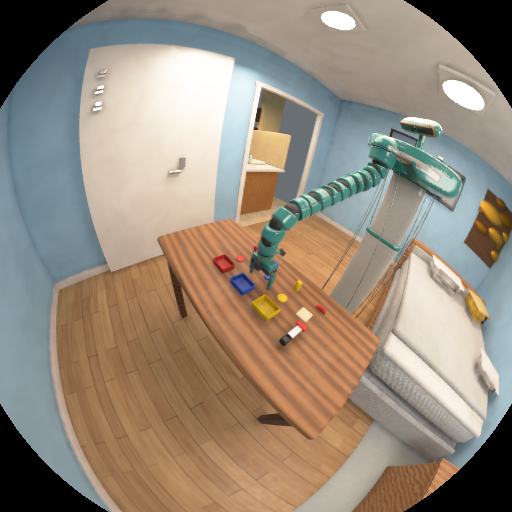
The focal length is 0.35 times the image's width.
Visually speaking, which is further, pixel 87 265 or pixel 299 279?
pixel 87 265

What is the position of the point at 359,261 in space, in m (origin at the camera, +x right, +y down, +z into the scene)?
(0.749, 0.040, 1.139)

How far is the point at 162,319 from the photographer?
4.383 ft

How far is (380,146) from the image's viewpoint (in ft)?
1.956

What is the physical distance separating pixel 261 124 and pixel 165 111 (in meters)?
3.033

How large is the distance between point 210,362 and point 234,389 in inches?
10.82

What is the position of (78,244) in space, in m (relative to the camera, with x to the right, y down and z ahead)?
(-1.863, -0.121, 1.201)

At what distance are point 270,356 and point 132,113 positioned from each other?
6.199ft

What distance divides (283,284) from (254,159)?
310.4 centimetres

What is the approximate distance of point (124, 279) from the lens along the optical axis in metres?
1.553

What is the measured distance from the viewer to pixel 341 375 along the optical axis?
483mm

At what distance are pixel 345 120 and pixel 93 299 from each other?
15.680ft

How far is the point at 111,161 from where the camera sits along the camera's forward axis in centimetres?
101.2

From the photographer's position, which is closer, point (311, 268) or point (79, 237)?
point (79, 237)

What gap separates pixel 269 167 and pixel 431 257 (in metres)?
3.046

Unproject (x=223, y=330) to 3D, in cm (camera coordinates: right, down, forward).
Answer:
(-11.4, 26.1, 58.1)

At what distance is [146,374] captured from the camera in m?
0.930

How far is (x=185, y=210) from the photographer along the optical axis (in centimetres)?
184.5

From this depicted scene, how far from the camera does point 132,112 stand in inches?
34.30

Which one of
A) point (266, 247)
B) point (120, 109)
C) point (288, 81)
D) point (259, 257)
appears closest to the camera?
point (266, 247)

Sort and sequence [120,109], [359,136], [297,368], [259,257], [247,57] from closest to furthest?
[297,368] < [259,257] < [120,109] < [247,57] < [359,136]

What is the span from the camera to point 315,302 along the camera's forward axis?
751 mm

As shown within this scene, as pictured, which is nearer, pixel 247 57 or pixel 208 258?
pixel 208 258
